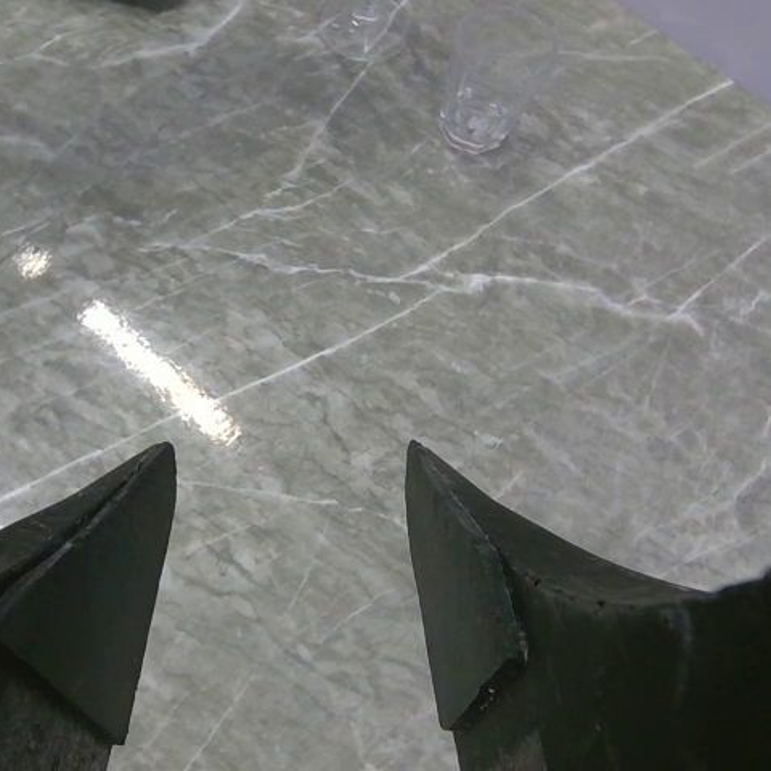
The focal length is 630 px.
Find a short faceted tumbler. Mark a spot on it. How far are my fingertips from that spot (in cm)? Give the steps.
Where the fingertips would meet: pixel (286, 460), depth ≈ 14.9 cm
Short faceted tumbler: pixel (506, 47), depth ≈ 46.8 cm
Forward = object depth − fingertip depth = 46.8 − 14.9 = 31.9 cm
Right of the fingertips ≈ 15.3 cm
Down from the fingertips ≈ -26.8 cm
Distance = √(forward² + right² + down²) = √(31.9² + 15.3² + (-26.8)²) = 44.4 cm
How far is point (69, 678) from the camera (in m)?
0.09
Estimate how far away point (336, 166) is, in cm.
42.8
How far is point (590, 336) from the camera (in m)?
0.40
